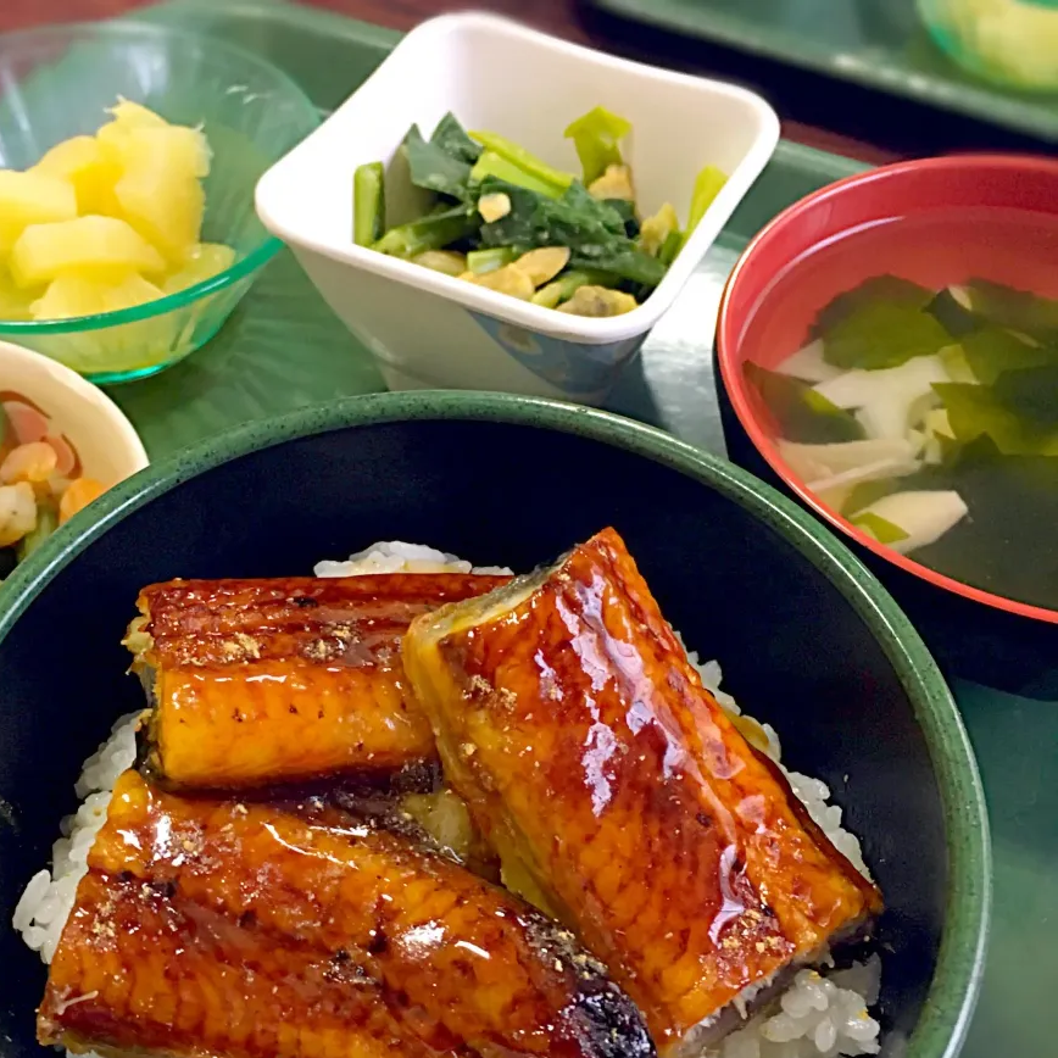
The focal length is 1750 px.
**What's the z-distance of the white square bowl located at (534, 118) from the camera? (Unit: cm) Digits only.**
37.1

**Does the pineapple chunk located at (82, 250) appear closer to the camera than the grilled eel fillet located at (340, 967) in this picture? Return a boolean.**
false

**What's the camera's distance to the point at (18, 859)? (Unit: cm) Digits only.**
26.5

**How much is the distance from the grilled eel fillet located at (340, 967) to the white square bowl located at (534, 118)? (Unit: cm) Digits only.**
20.2

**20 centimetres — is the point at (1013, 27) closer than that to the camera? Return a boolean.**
false

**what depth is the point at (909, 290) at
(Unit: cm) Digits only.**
35.1

